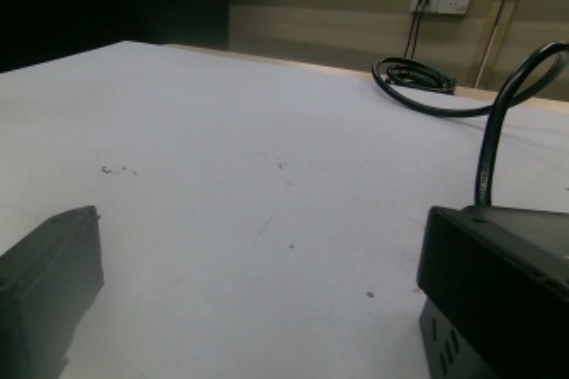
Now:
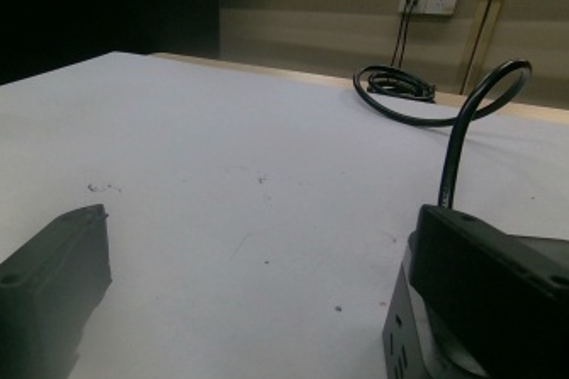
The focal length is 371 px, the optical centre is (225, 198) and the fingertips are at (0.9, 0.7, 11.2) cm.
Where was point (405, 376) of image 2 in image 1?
[455, 361]
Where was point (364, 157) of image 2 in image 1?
[388, 146]
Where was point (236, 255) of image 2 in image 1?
[259, 239]
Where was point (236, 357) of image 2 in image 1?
[263, 342]
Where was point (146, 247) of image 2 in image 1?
[164, 229]
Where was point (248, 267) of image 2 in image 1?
[272, 251]
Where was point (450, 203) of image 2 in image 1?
[489, 191]
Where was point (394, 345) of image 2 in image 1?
[439, 331]
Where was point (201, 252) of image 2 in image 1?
[221, 235]
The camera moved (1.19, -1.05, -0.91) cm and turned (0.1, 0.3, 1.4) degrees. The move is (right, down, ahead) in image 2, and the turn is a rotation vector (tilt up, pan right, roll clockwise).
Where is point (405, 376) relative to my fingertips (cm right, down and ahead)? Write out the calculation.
In image 1: (455, 361)
Lens distortion: small
Corrected for the turn = (455, 361) rotated by (-0.1, -0.3, -1.4) degrees = (456, 356)
Disparity in x = 456 - 405 = 51 px
Pixels from centre = 456 - 225 = 231 px
Depth = (focal length × move right - pixels from centre × move ahead) / disparity = (371 × 1.19 - 231 × (-0.91)) / 51 = (441.49 - (-210.21)) / 51 = 651.7 / 51 = 12.8 cm
Right of the camera = (x - centre x) × depth / focal length = (405 - 225) × 12.8 / 371 = 6.2 cm
Down from the camera = (y - centre y) × depth / focal length = (376 - 198) × 12.8 / 371 = 6.1 cm
Offset = (right, down, depth) - fingertips = (6.2, 6.1, 12.8) - (0.9, 0.7, 11.2) = (5.3, 5.4, 1.6) cm
Between the fingers? no
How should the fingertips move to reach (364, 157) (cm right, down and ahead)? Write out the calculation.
In image 1: (388, 146)
Lens distortion: small
Corrected for the turn = (388, 146) rotated by (-0.1, -0.3, -1.4) degrees = (384, 143)
Disparity in x = 384 - 364 = 20 px
Pixels from centre = 384 - 225 = 159 px
Depth = (focal length × move right - pixels from centre × move ahead) / disparity = (371 × 1.19 - 159 × (-0.91)) / 20 = (441.49 - (-144.69)) / 20 = 586.18 / 20 = 29.3 cm
Right of the camera = (x - centre x) × depth / focal length = (364 - 225) × 29.3 / 371 = 11.0 cm
Down from the camera = (y - centre y) × depth / focal length = (157 - 198) × 29.3 / 371 = -3.2 cm
Offset = (right, down, depth) - fingertips = (11.0, -3.2, 29.3) - (0.9, 0.7, 11.2) = (10.1, -3.9, 18.1) cm
Between the fingers? no
